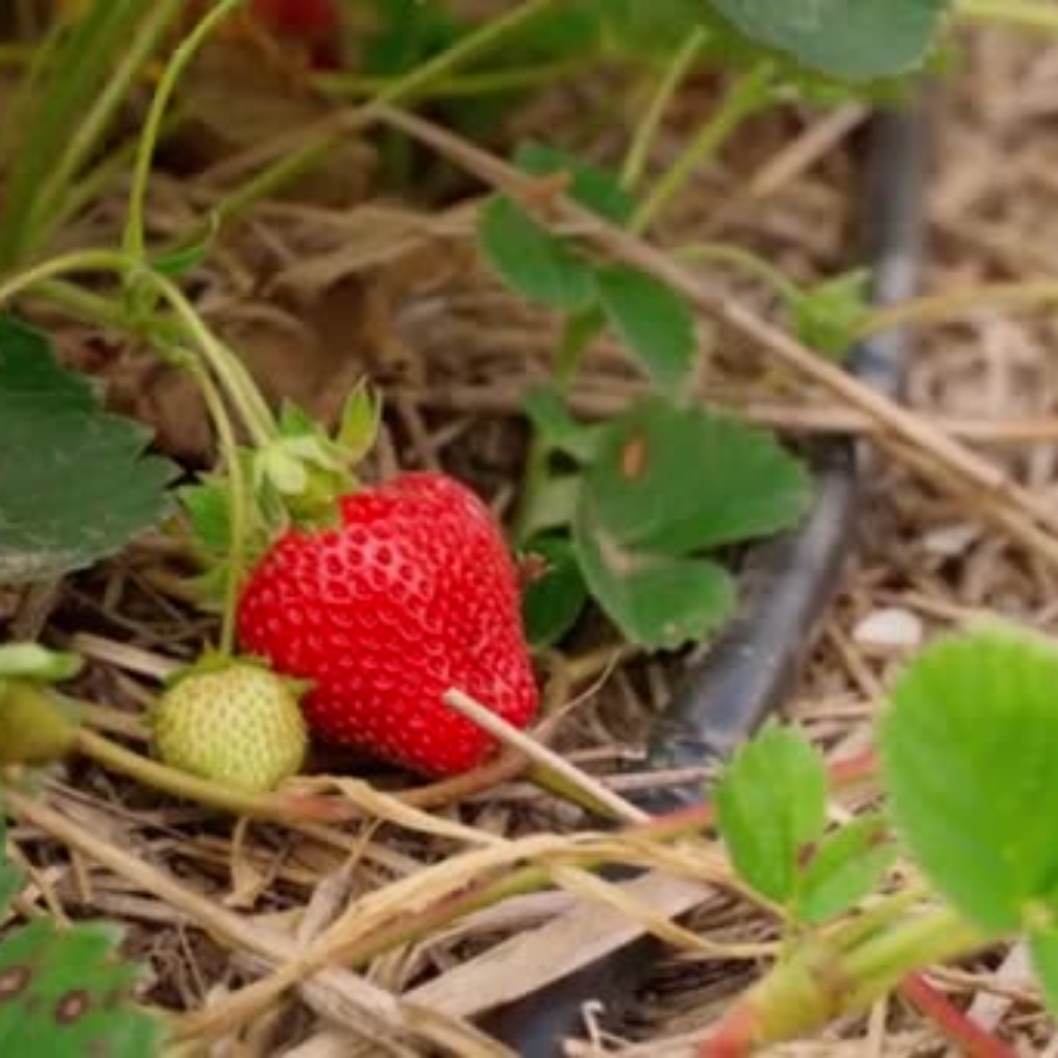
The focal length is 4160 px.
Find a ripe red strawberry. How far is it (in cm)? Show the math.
Location: (397, 623)
Opposite edges: (329, 530), (490, 753)
Span in pixels = sqrt((490 - 329)^2 + (753 - 530)^2) = 275 px
Physical span: about 3.2 cm
Depth = focal length * physical span / span in pixels = 4160 * 3.2 / 275 = 48.4 cm
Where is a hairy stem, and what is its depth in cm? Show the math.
Location: (706, 143)
Opposite edges: (632, 230), (771, 66)
Span in pixels = sqrt((771 - 632)^2 + (230 - 66)^2) = 215 px
Physical span: about 3.0 cm
Depth = focal length * physical span / span in pixels = 4160 * 3.0 / 215 = 58.0 cm
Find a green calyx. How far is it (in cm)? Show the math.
Location: (273, 493)
Opposite edges: (187, 583), (375, 400)
Span in pixels = sqrt((375 - 187)^2 + (583 - 400)^2) = 262 px
Physical span: about 3.0 cm
Depth = focal length * physical span / span in pixels = 4160 * 3.0 / 262 = 47.6 cm
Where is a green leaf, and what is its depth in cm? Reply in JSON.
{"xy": [1, 409], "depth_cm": 49.0}
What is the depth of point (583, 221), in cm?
55.7
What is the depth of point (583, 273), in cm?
54.8
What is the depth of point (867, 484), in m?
0.582
